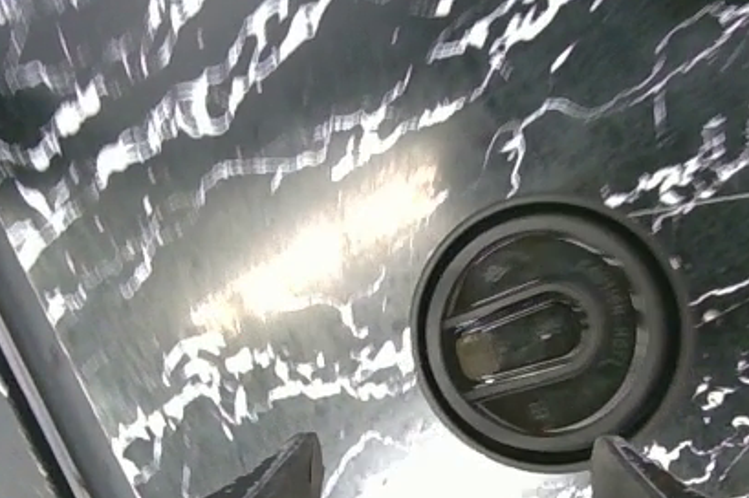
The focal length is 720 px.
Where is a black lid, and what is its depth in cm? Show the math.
Pixel: (548, 312)
Edges: (451, 427), (644, 234)
Apparent size = √((644 - 451)² + (427 - 234)²) = 273 px
Physical size ≈ 8.4 cm
Distance = focal length × physical size / apparent size = 720 × 8.4 / 273 = 22.2 cm
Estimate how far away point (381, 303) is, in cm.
33.7
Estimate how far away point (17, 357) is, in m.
0.385
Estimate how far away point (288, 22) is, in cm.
34.0
